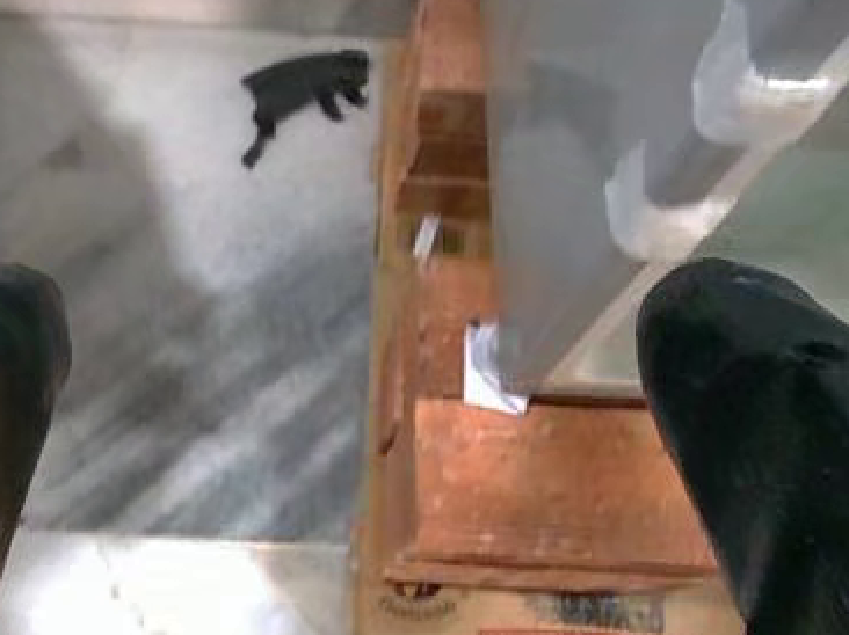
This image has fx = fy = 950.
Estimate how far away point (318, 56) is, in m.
0.913
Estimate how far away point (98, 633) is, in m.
0.703
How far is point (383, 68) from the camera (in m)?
0.913
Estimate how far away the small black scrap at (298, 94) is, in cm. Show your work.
Real size ≈ 12.8 cm
Edge pixels: (253, 119), (367, 57)
Size in the image = √((367 - 253)² + (119 - 57)²) = 130 px
Distance = focal length × real size / size in the image = 950 × 12.8 / 130 = 93.5 cm
